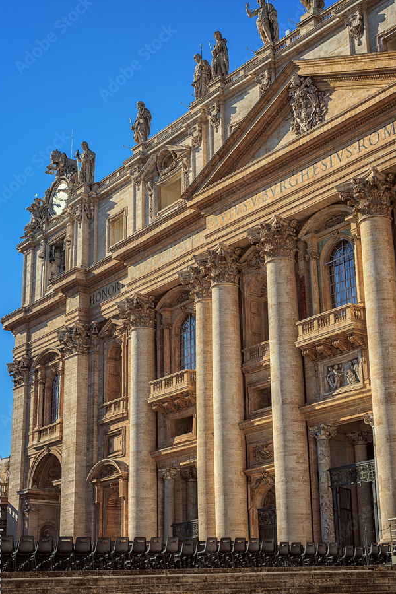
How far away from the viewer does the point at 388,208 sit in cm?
2753

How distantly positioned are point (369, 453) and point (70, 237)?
835 inches

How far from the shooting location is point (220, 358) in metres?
31.5

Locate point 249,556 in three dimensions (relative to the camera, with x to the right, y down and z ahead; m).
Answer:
(1.42, 7.07, 23.68)

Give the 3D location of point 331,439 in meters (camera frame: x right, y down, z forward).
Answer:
(4.46, 4.77, 28.85)

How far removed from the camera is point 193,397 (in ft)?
111

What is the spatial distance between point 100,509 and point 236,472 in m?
9.72

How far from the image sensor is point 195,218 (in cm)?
3486

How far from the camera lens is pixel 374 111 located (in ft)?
91.0

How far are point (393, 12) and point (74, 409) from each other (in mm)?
22104

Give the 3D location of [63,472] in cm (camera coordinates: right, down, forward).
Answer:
(-616, 799, 3952)

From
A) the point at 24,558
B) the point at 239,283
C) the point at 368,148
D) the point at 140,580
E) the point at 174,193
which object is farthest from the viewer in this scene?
the point at 174,193

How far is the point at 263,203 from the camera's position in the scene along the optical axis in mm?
31647

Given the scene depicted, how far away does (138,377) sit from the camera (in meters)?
36.2

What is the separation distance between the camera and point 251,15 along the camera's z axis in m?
35.1

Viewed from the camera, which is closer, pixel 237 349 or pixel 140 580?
pixel 140 580

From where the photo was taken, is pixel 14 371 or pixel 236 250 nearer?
pixel 236 250

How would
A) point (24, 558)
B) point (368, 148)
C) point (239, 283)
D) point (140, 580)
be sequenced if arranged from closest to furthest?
1. point (140, 580)
2. point (24, 558)
3. point (368, 148)
4. point (239, 283)

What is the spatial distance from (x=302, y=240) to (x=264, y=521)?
9.96m

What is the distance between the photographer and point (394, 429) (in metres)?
25.1

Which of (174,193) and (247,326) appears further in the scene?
(174,193)

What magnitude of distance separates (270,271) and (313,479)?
24.0ft

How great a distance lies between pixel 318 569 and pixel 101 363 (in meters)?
21.8
